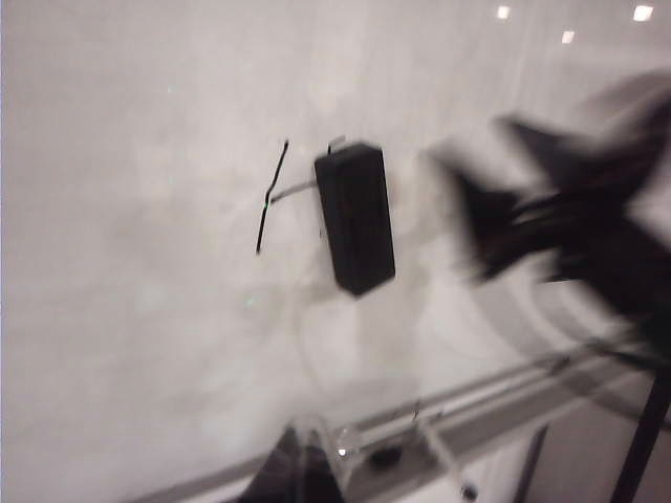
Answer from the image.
Name the horizontal side of the gripper, as seen in the picture, where the thin black marker stroke at [273, 198] is.
left
Looking at this photo, which direction (right or left) should the gripper shift to line up with the whiteboard at [147, 313]?
left
Toward the whiteboard at [147, 313] in the image: is the thin black marker stroke at [273, 198] moved up or down?
down
